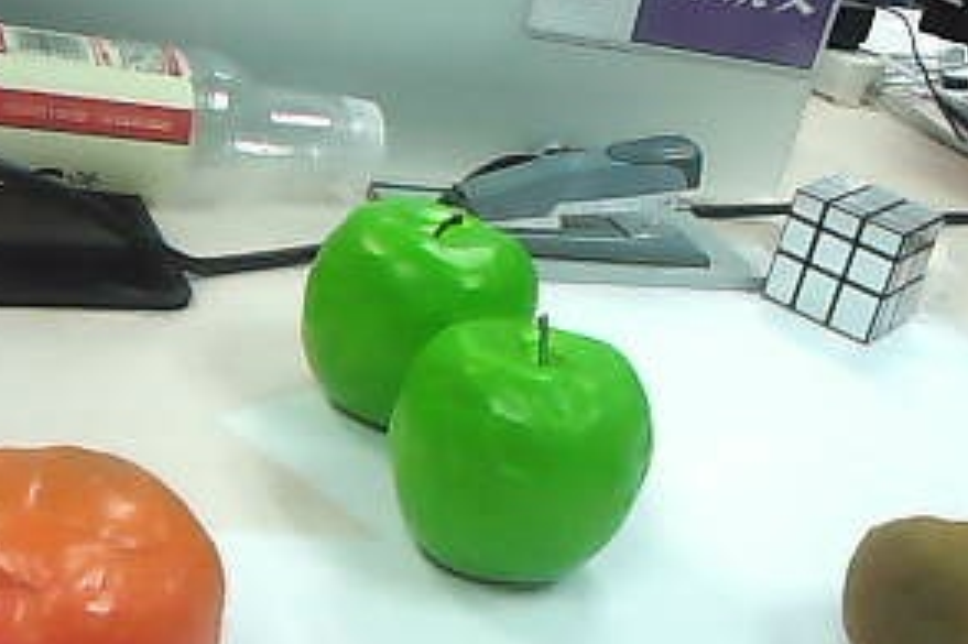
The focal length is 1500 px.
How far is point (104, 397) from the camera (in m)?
0.492
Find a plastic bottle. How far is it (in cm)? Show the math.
Pixel: (156, 120)
Endpoints: (123, 188), (147, 45)
Apparent size = sqrt((147 - 123)^2 + (188 - 45)^2) = 145 px
Actual size: about 6.0 cm
Distance = focal length * actual size / apparent size = 1500 * 6.0 / 145 = 62.1 cm
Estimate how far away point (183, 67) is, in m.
0.626
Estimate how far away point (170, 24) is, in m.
0.665
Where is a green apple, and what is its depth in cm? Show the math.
Pixel: (526, 424)
Endpoints: (520, 322), (520, 582)
Apparent size = 582 - 322 = 260 px
Actual size: about 7.8 cm
Distance = focal length * actual size / apparent size = 1500 * 7.8 / 260 = 45.0 cm
